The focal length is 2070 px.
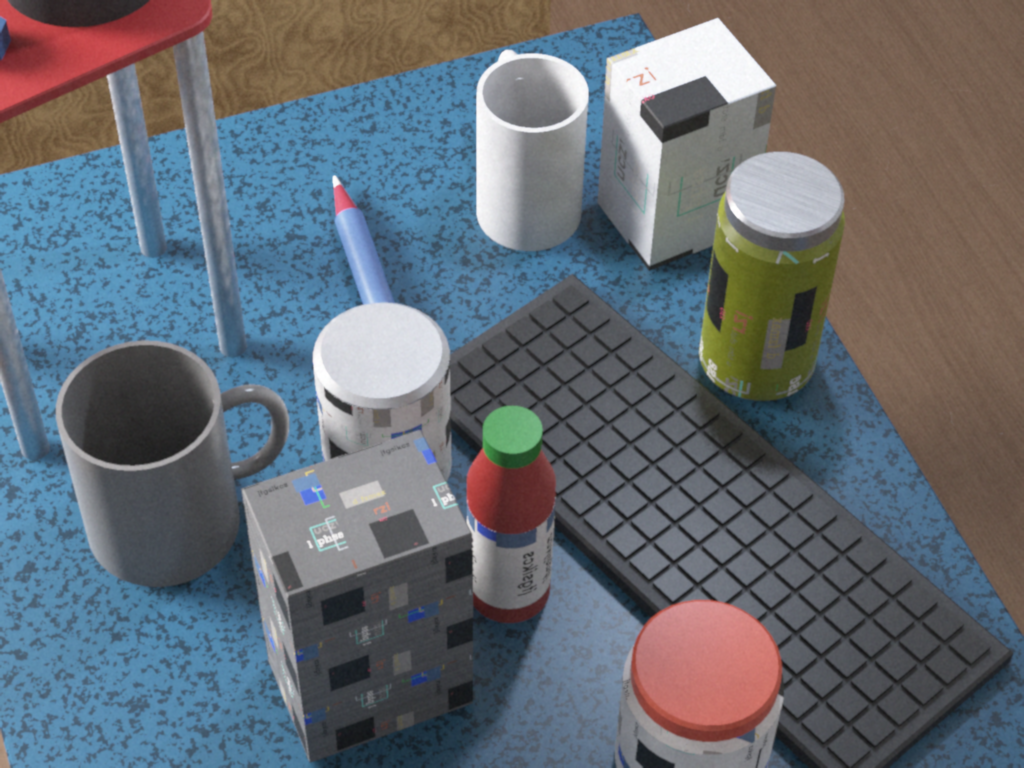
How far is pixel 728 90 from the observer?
122.3 centimetres

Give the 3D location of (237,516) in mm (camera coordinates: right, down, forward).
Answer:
(-156, 75, 1175)

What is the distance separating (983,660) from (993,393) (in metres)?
1.23

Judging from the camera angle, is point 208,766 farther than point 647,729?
Yes

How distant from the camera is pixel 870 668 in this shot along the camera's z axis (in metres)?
1.11

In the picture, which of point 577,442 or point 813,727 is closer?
point 813,727

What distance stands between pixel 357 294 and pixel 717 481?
26.3 cm

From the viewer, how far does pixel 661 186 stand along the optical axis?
4.082 ft

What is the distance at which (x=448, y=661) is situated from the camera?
3.501 feet

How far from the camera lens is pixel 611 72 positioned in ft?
4.07

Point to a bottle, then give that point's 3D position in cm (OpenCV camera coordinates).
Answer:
(511,517), at (0.0, 6.9, 106.3)

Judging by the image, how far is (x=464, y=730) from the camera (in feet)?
3.62

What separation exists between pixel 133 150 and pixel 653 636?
447 mm

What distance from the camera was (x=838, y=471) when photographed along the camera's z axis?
1.21 m

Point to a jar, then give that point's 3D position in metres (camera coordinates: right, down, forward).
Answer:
(700, 690), at (0.091, 0.149, 1.003)

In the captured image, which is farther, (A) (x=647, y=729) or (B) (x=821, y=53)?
(B) (x=821, y=53)

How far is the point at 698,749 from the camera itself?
1.00m

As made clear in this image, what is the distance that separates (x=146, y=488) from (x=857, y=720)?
0.39m

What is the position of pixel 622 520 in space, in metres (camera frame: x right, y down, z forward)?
(0.062, 0.077, 1.167)
